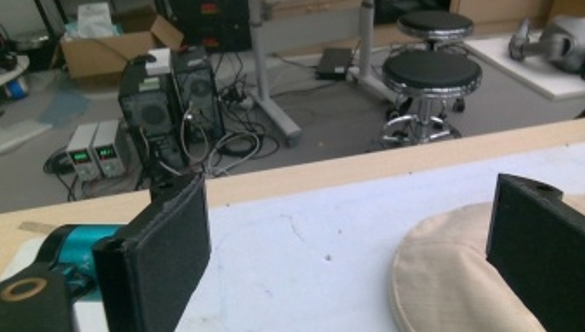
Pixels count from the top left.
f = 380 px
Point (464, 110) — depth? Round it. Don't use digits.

seventy-four inches

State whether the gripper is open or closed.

The gripper is open.

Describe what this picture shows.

A gripper with two black fingers is held over a white tabletop with a tan hat on it, in a cluttered workshop or lab with stools, a cardboard box and electronic equipment on the floor.

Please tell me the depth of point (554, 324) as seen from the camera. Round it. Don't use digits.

three inches

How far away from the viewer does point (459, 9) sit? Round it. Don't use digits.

one hundred three inches

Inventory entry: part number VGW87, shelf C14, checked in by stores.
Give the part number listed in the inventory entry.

The part number is VGW87.

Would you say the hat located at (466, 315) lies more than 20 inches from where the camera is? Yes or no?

no

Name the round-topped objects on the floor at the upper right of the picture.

Black-seated stools

